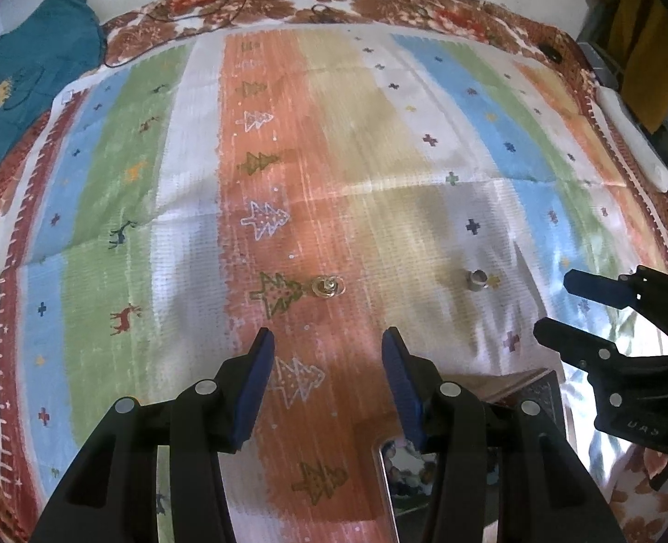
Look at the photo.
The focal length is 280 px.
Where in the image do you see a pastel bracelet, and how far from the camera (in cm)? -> pastel bracelet not visible
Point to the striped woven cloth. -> (184, 156)
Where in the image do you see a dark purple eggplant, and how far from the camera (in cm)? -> not in the image
